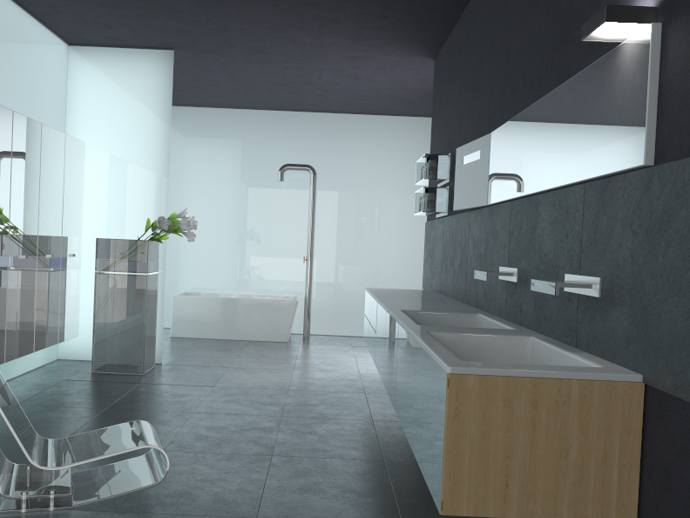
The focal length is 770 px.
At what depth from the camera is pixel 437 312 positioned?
18.1ft

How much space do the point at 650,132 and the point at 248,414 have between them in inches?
185

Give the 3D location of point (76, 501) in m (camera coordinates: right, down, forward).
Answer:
(-1.50, 1.36, 4.26)

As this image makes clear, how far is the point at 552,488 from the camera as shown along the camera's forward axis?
2.89 m

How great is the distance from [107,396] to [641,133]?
5746mm

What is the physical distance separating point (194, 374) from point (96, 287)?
1460 mm

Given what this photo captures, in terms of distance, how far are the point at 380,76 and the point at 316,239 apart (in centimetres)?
367

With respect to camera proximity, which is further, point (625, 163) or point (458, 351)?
point (458, 351)

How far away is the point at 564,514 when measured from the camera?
289 centimetres

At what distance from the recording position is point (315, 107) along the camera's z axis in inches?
502

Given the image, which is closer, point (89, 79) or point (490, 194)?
point (490, 194)

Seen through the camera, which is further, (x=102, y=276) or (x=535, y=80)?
(x=102, y=276)

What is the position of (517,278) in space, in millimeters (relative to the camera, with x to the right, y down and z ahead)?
(1056, 121, 4778)

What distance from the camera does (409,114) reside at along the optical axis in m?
13.0

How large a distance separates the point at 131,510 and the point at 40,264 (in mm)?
3935

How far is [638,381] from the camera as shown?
289 cm

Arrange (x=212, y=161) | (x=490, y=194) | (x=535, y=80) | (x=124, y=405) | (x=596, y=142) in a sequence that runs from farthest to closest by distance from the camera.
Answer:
(x=212, y=161) > (x=124, y=405) > (x=490, y=194) > (x=535, y=80) > (x=596, y=142)

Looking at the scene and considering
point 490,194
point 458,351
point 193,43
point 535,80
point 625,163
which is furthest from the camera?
point 193,43

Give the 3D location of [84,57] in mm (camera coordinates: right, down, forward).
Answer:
(-3110, -2401, 9179)

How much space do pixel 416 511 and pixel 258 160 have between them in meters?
9.34

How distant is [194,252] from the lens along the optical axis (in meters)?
13.1

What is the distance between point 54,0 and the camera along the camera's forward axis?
7486 millimetres

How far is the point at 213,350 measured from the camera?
35.2 feet
